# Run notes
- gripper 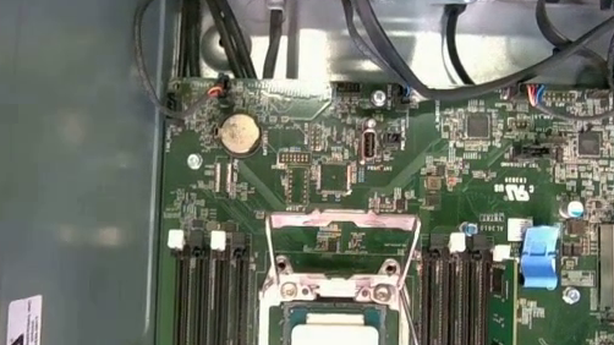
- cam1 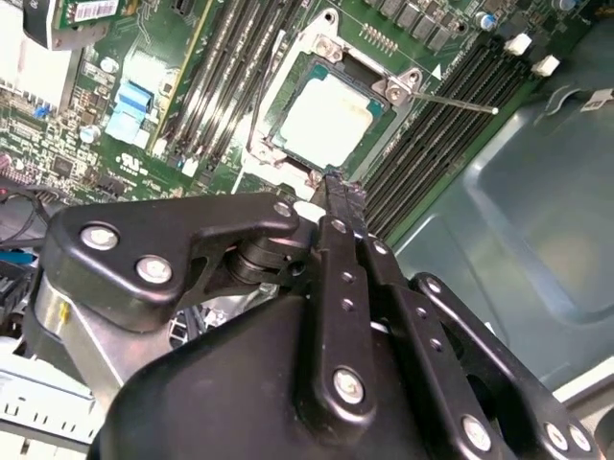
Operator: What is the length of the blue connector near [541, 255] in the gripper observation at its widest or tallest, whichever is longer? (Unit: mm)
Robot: 31 millimeters
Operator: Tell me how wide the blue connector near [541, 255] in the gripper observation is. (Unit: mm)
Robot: 18 millimeters
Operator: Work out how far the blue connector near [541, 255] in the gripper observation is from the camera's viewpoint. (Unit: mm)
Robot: 243 millimeters
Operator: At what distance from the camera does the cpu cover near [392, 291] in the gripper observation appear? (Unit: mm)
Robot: 241 millimeters
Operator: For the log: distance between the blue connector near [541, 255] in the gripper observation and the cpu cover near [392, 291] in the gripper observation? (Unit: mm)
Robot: 78 millimeters
